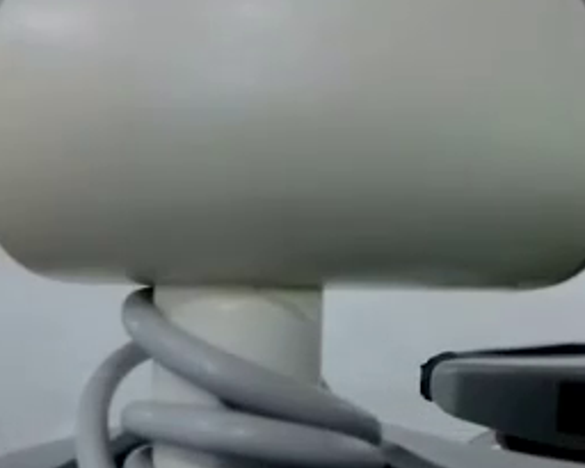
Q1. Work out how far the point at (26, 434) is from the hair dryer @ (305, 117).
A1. about 132.5 cm

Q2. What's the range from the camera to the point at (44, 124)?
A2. about 6.7 cm

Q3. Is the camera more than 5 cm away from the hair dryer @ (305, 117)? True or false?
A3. true

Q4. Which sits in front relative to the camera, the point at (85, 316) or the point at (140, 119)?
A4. the point at (140, 119)

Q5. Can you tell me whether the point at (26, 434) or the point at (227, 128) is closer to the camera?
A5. the point at (227, 128)

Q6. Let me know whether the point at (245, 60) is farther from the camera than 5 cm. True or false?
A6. true

